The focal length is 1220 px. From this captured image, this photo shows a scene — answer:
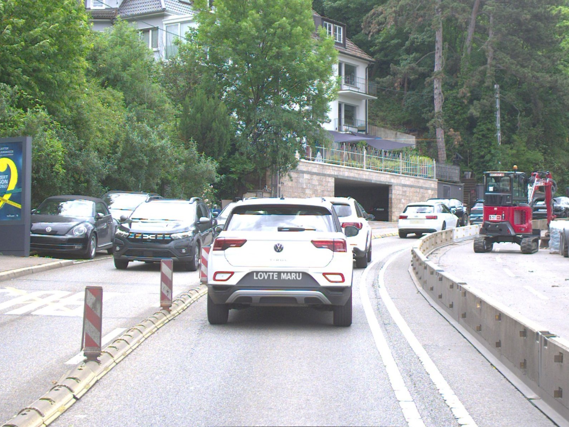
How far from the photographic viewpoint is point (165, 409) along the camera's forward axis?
901 cm

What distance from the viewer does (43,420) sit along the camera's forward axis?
26.0 ft

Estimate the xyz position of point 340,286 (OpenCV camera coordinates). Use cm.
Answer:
(63, 82, 1380)

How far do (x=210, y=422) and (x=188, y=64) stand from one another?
173ft

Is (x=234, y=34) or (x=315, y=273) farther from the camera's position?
(x=234, y=34)

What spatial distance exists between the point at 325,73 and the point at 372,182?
1546cm

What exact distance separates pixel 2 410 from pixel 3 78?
79.2 feet

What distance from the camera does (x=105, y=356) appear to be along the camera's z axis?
10574 millimetres

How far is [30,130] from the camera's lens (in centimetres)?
3031

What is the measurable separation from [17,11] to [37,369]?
22.8 meters

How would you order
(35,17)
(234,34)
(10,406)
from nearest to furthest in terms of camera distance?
(10,406)
(35,17)
(234,34)

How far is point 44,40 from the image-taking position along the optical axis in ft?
113

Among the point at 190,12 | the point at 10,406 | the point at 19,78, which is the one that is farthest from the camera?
the point at 190,12

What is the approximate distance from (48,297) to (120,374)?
774 centimetres

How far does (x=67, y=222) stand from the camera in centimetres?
2831

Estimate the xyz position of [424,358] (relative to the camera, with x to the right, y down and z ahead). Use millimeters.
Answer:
(1393, 1436, 12110)

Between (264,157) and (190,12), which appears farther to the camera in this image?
(190,12)

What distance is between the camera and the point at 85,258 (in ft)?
91.9

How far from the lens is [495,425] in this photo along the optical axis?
28.0 ft

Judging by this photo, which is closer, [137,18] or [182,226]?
[182,226]

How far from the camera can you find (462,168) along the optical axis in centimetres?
7786

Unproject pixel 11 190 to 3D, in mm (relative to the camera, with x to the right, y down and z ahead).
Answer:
(-6091, -507, 27213)

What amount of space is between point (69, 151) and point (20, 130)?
51.6 inches
